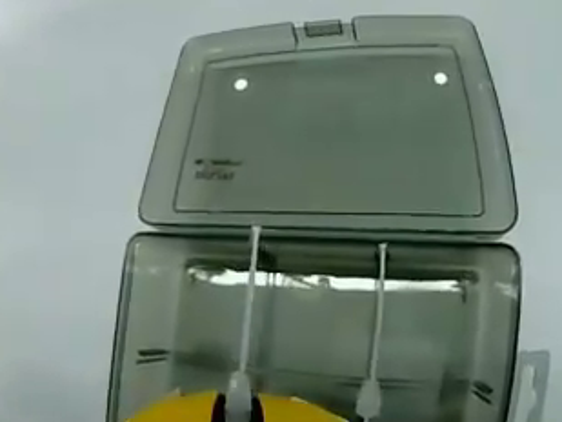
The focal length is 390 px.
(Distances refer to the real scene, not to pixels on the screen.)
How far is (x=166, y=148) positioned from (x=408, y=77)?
127mm

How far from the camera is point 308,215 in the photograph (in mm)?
160

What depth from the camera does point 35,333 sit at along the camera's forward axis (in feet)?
0.710

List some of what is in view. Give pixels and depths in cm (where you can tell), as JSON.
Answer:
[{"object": "long clear divider", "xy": [250, 313]}, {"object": "open plastic box", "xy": [495, 361], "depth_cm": 12.5}]

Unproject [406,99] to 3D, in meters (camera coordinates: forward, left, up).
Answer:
(0.173, -0.061, 0.054)

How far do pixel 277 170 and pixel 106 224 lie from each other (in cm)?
12.2

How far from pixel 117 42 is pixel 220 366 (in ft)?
0.847

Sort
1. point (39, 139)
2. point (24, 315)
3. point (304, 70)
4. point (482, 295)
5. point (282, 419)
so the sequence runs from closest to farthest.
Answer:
point (282, 419) < point (482, 295) < point (304, 70) < point (24, 315) < point (39, 139)

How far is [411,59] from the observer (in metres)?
0.179

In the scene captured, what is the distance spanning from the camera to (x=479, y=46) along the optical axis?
162mm

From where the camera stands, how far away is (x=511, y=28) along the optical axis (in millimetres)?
193

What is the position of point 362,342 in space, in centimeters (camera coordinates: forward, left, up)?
(16.9, -3.9, -6.1)

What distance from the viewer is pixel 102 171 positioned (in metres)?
0.237

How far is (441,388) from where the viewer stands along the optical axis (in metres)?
0.153

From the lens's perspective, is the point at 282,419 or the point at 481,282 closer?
the point at 282,419

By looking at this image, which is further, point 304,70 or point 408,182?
point 304,70

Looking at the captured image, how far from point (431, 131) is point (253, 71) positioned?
0.099 meters

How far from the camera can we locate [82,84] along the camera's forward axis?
10.61 inches
